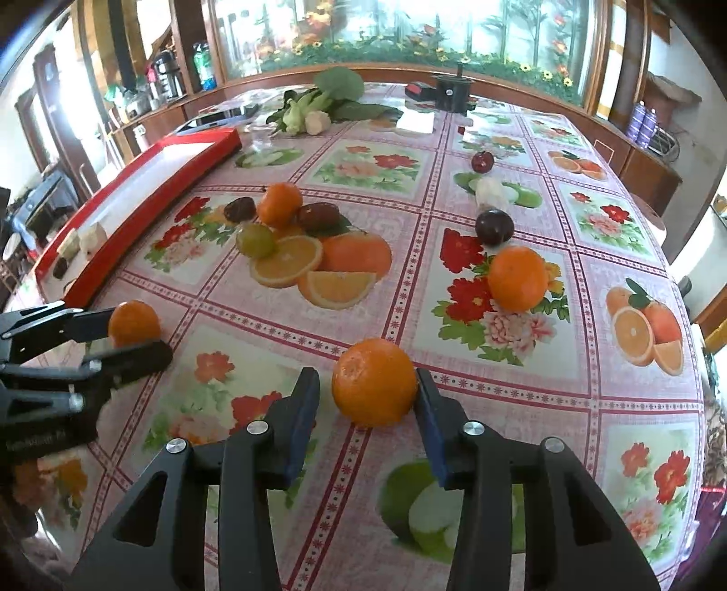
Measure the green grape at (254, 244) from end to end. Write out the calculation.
Real span: about 2.3 cm
Edges: (246, 256), (267, 226)
Span in the image = sqrt((267 - 246)^2 + (256 - 226)^2) = 37 px
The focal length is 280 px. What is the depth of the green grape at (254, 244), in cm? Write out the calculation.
Depth = focal length * real span / span in the image = 280 * 2.3 / 37 = 17.4 cm
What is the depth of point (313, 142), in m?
0.281
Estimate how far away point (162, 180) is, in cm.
27.5
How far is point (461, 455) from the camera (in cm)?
6.8
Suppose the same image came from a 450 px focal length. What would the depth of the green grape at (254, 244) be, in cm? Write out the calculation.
Depth = focal length * real span / span in the image = 450 * 2.3 / 37 = 28.0 cm
